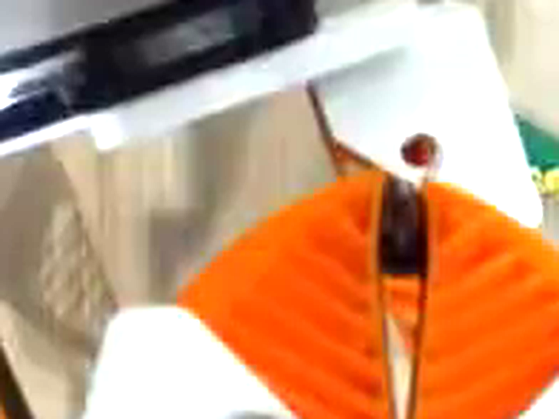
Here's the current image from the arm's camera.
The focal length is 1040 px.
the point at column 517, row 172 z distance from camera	0.234 metres
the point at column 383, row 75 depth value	0.227 metres
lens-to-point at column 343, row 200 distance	0.183 metres
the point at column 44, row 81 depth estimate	0.215 metres
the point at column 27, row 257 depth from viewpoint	0.417 metres
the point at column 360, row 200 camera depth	0.183 metres
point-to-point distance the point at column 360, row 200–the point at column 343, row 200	0.003 metres
